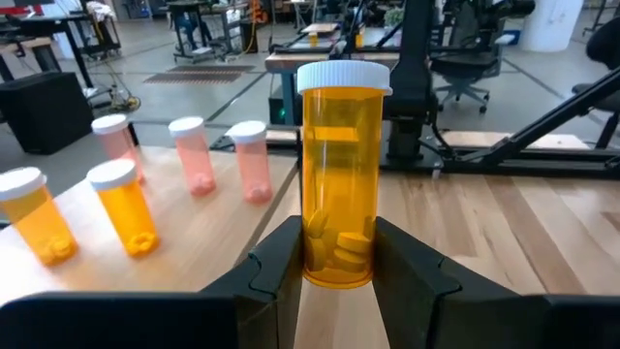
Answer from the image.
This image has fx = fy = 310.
(1) From where this photo was taken, how far away is the shelf located at (194,209)? A rough figure will do. Tell me briefly.
Solution: 10 inches from the camera.
(2) From where this photo was taken, how far away is pixel (298,334)? A rough figure will do. Tell me briefly.
Solution: 12 inches from the camera.
(3) From where this photo was taken, how far away is pixel (326,79)? A rough figure will do. Tell me briefly.
Solution: 3 inches from the camera.
(4) From where this photo was taken, how far away is the white cap located at (344,76)? A rough figure will do. Tell me briefly.
Solution: 3 inches from the camera.
(5) From where this photo was taken, how far away is pixel (15,24)? A rough figure will do. Tell me briefly.
Solution: 119 inches from the camera.
(6) From where this photo was taken, how far away is pixel (579,149)? A rough figure will do. Tell me briefly.
Solution: 22 inches from the camera.
(7) Quick one: depth of pixel (222,20)? A rough figure will do. Tell me briefly.
Solution: Estimated at 203 inches.
(8) Work out how far the shelf located at (194,209) is from the white cap located at (344,76). A rough figure will do. Tell me briefly.
Solution: approx 8 inches
